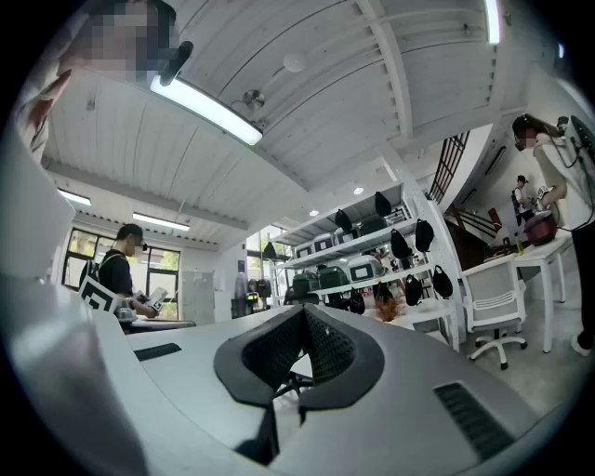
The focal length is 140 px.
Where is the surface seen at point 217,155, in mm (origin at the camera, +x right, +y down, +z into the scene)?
(-1215, -1164, 1657)

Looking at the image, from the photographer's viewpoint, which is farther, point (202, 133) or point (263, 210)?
point (263, 210)

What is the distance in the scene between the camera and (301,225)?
72.63 inches

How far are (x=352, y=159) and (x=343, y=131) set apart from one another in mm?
551

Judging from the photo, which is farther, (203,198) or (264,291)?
(264,291)

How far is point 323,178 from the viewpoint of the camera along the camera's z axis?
241.6 cm

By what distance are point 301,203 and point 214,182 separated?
1690mm

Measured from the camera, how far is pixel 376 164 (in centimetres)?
194.8

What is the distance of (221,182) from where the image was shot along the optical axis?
2144mm

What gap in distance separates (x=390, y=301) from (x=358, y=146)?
2.20 meters

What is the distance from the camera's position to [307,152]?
193.9cm

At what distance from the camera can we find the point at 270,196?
273.1 centimetres

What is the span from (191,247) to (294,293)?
410.4cm

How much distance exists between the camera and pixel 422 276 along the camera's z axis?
1.54 metres

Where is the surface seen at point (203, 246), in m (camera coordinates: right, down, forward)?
(-3.271, 0.310, 4.070)

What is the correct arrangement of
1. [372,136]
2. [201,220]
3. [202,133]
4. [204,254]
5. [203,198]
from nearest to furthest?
[202,133] → [372,136] → [203,198] → [201,220] → [204,254]

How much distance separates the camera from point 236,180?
7.154 ft

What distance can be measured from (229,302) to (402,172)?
5094mm

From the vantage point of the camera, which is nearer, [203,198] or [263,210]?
[203,198]

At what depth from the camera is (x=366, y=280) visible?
1256 millimetres

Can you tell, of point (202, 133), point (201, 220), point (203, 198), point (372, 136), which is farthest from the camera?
point (201, 220)

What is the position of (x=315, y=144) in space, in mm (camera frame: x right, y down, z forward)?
(191, -1354, 1828)

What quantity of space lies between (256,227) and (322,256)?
2404mm
